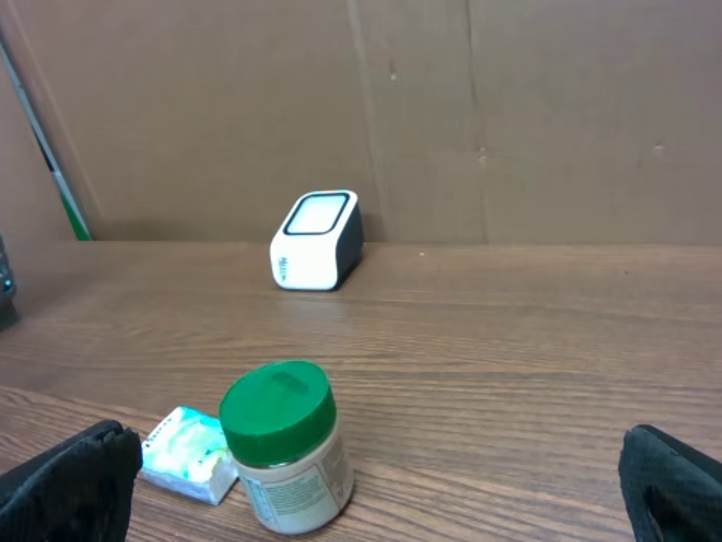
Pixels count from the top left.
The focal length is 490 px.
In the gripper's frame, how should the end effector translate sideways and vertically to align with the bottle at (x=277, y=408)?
left by 0.063 m, down by 0.114 m
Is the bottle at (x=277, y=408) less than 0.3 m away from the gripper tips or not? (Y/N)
Y
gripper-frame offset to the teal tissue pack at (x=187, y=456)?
left by 0.136 m, down by 0.179 m, forward by 0.171 m
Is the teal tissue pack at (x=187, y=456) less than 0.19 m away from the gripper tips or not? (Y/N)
N
